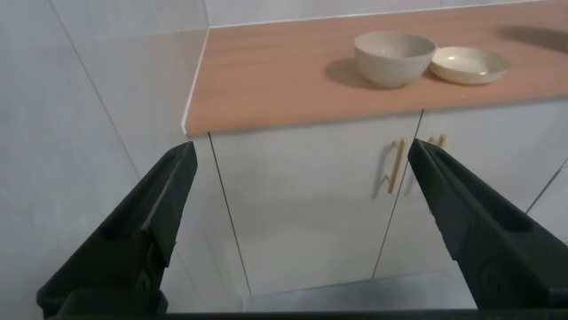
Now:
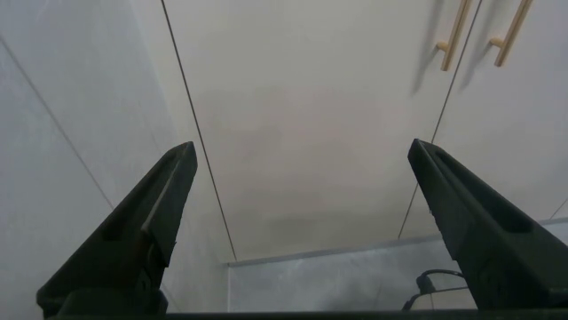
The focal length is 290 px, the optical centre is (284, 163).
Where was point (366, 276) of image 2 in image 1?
[349, 305]
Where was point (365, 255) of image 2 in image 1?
[349, 289]
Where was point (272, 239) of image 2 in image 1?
[277, 280]
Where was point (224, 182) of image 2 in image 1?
[244, 249]
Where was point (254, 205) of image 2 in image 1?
[265, 261]
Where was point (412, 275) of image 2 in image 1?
[384, 305]
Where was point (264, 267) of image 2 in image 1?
[271, 298]
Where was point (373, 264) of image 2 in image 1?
[354, 296]
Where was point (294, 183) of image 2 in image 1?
[293, 248]
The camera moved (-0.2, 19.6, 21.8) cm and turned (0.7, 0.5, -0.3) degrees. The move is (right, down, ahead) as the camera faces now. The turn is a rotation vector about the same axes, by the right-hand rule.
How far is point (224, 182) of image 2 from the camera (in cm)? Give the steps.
Match in image 1: (244, 249)
Lens distortion: small
Corrected for the turn = (244, 249) rotated by (-0.7, -0.5, 0.3) degrees = (241, 253)
Parallax in y = 253 − 182 = 71 px
Pixels from centre = 253 − 163 = 90 px
Depth = (focal length × move down − pixels from centre × move ahead) / parallax = (290 × 19.6 − 90 × 21.8) / 71 = (5684 − 1962) / 71 = 3722 / 71 = 52.4 cm
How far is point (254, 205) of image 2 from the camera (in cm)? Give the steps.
Match in image 1: (265, 261)
Lens distortion: small
Corrected for the turn = (265, 261) rotated by (-0.7, -0.5, 0.3) degrees = (262, 265)
Parallax in y = 265 − 205 = 60 px
Pixels from centre = 265 − 163 = 102 px
Depth = (focal length × move down − pixels from centre × move ahead) / parallax = (290 × 19.6 − 102 × 21.8) / 60 = (5684 − 2223.6) / 60 = 3460.4 / 60 = 57.7 cm
